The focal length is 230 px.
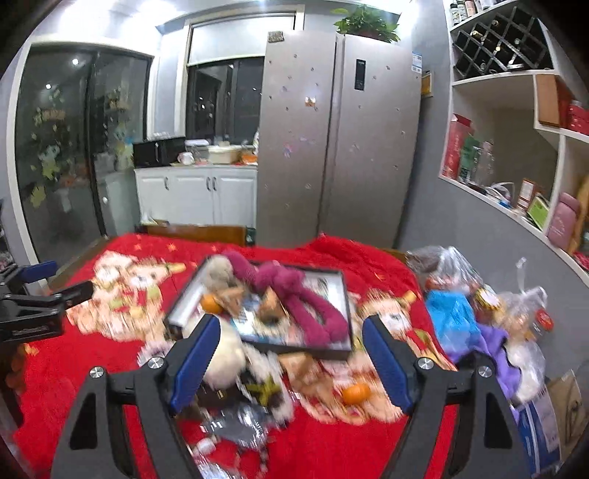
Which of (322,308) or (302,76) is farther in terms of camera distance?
(302,76)

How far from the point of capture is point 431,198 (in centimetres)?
98.2

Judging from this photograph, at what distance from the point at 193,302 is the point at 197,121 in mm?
2250

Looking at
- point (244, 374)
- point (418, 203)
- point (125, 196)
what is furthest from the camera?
point (125, 196)

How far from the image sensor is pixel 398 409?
24.7 cm

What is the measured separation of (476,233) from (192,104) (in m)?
2.570

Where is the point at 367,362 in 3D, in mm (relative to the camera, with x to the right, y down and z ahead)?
(128, 177, 327)

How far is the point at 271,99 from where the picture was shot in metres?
1.031

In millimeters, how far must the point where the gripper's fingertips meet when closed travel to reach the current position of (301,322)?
255

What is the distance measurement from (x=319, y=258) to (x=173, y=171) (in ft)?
5.687

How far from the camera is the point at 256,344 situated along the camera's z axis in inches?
12.55

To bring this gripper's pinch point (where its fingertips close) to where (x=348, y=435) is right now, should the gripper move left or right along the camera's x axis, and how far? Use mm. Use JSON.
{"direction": "right", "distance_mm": 75}

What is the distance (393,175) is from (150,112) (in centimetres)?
238.0

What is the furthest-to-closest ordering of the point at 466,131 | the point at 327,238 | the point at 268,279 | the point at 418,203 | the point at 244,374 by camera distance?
the point at 418,203
the point at 466,131
the point at 327,238
the point at 268,279
the point at 244,374

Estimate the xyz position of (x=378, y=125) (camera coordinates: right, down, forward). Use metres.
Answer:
(0.486, -0.711, 1.027)

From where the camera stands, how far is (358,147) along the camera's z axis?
1.113 m

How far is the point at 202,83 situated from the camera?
1.701 m

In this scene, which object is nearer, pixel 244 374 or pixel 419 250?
pixel 244 374

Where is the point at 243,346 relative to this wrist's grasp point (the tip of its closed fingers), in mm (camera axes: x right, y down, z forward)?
(-65, 89, 157)

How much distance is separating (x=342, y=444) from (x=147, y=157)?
230.7cm

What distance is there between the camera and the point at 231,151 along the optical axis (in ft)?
5.598

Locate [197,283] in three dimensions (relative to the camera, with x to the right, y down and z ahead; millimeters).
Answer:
(-198, 63, 455)

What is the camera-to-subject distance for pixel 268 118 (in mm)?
1091

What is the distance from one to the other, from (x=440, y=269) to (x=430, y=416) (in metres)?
0.591

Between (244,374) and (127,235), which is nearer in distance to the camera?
(244,374)

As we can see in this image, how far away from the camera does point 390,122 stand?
1009 mm

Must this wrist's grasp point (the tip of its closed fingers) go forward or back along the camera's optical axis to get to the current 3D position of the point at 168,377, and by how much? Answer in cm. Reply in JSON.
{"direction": "back", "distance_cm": 6.4}
